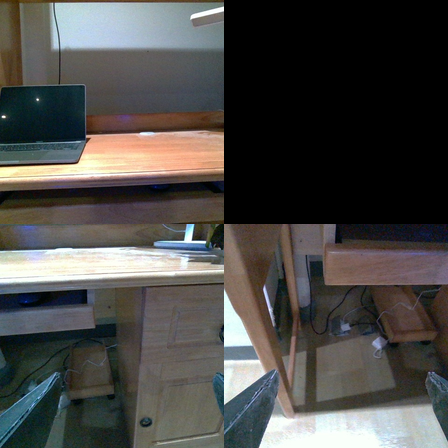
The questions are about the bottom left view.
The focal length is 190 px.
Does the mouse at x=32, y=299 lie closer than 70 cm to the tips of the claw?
yes

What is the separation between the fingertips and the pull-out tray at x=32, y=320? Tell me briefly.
Distance from the claw tips to the pull-out tray at x=32, y=320 is estimated at 29.5 cm.

